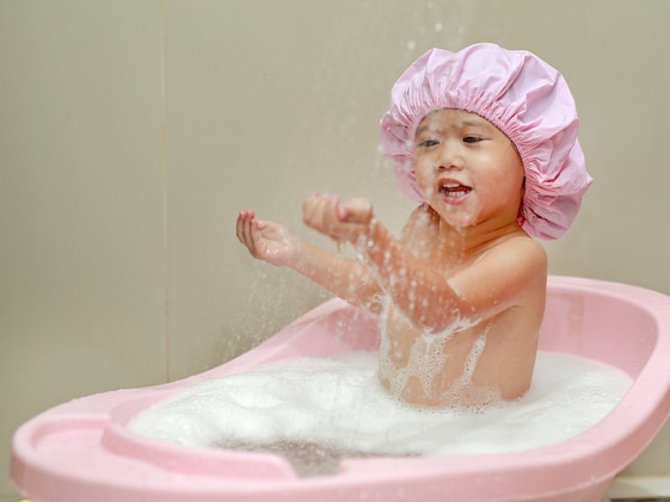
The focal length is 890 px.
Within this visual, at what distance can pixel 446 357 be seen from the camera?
1270 millimetres

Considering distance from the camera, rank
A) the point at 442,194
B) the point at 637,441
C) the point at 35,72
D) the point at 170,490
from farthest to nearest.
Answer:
1. the point at 35,72
2. the point at 442,194
3. the point at 637,441
4. the point at 170,490

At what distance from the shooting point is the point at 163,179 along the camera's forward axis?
1.56m

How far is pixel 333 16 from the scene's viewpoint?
1535mm

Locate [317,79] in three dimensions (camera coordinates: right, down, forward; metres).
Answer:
(-0.03, -0.30, 1.55)

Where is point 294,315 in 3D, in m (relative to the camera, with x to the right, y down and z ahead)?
(-0.07, 0.12, 1.61)

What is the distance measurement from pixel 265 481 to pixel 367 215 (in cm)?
30

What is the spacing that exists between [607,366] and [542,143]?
454mm

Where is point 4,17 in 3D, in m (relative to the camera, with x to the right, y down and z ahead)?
(-0.56, -0.39, 1.50)

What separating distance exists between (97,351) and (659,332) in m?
0.96

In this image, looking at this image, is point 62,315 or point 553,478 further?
point 62,315

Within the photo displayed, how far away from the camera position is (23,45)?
4.96 ft

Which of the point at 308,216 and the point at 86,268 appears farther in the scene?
the point at 86,268

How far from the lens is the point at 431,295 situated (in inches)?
42.5

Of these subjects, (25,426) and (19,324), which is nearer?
(25,426)

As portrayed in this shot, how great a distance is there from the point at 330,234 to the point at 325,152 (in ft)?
2.07

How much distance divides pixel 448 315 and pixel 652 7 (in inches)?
31.6

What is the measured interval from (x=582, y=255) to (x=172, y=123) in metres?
0.78

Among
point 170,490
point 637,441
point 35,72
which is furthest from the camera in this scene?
point 35,72

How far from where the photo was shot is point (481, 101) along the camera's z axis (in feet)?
3.99

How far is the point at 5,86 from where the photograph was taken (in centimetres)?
152

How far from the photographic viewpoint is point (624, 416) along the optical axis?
1.05 m

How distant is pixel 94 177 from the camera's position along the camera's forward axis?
5.09 ft
